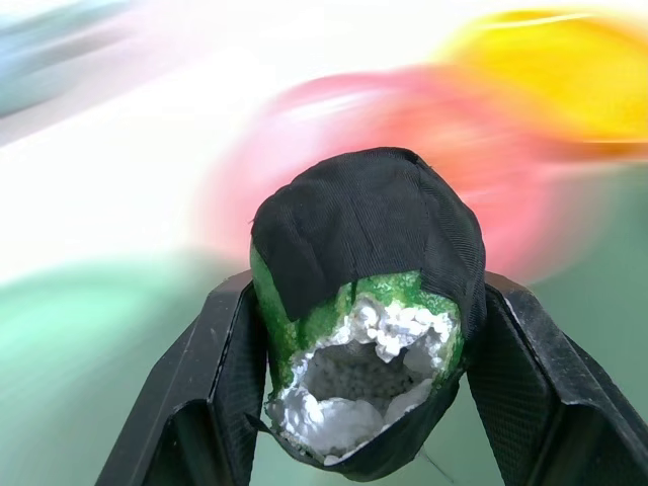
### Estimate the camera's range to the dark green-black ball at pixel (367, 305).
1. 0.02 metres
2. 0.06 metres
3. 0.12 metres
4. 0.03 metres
2

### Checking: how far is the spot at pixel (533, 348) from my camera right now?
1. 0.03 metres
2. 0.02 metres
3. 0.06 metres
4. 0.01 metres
3

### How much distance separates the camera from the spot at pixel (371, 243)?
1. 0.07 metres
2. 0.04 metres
1

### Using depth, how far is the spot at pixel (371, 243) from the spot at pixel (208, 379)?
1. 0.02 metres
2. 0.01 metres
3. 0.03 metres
3

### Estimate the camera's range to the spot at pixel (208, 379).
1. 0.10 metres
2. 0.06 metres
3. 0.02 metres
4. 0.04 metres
2

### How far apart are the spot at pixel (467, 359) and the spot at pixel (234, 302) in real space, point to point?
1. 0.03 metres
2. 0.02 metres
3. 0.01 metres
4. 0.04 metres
4

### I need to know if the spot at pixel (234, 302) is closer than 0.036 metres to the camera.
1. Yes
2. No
2

